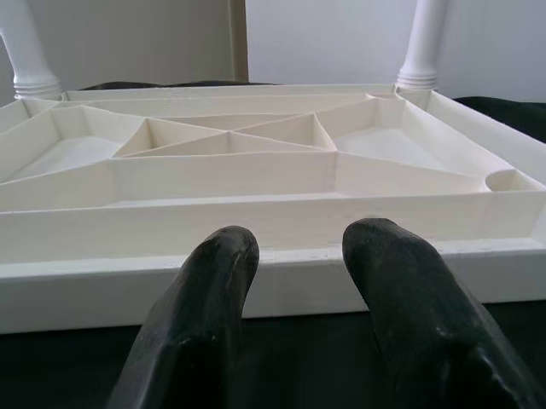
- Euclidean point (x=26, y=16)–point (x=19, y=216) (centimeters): 34.6
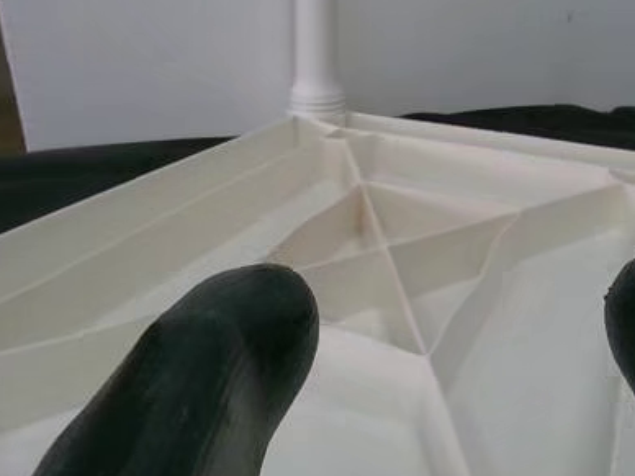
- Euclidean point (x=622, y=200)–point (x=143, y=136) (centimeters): 41.0
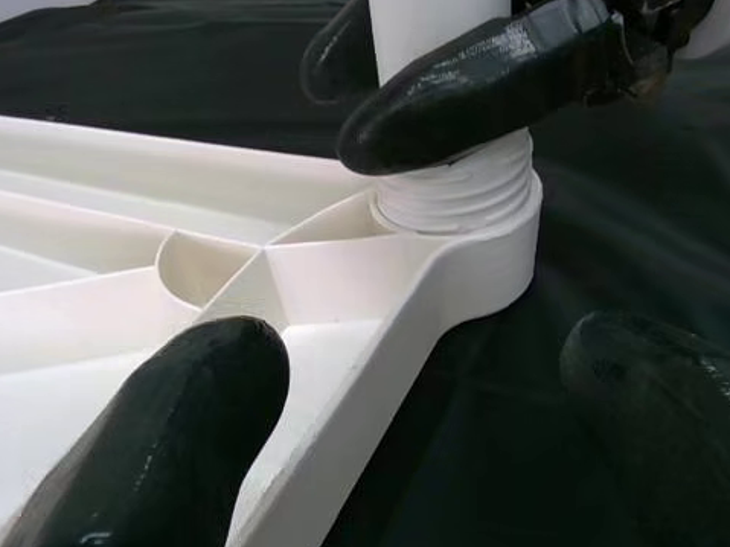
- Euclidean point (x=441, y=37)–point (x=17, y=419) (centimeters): 17.1
